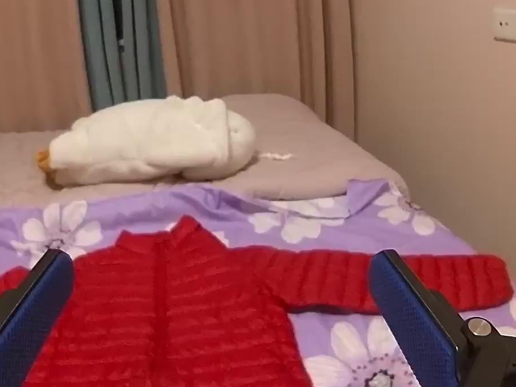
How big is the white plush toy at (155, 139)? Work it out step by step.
True size ~ 55.5 cm
Opposite edges: (50, 143), (255, 136)
Size in the image = sqrt((255 - 50)**2 + (143 - 136)**2) = 205 px
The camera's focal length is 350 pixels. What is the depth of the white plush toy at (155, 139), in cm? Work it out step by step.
Depth = focal length * true size / size in the image = 350 * 55.5 / 205 = 94.8 cm
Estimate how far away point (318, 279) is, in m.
0.540
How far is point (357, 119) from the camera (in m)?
1.723
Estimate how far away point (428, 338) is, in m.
0.075
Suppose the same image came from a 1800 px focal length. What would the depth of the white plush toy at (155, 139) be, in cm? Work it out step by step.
Depth = focal length * true size / size in the image = 1800 * 55.5 / 205 = 487.3 cm
